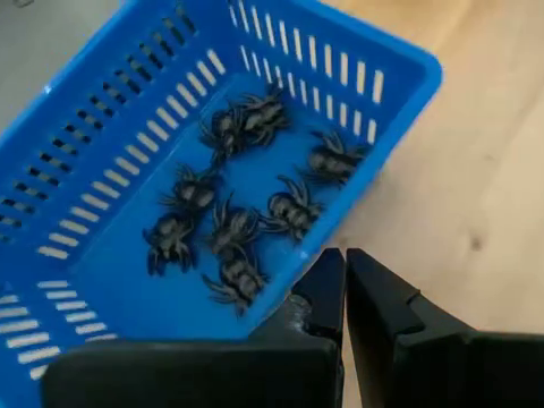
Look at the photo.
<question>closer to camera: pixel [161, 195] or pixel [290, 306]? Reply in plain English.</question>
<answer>The nearer one is pixel [290, 306].</answer>
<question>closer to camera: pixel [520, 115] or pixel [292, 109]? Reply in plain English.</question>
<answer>The nearer one is pixel [520, 115].</answer>
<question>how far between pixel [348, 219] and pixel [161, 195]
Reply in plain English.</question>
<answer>About 9.0 centimeters apart.</answer>
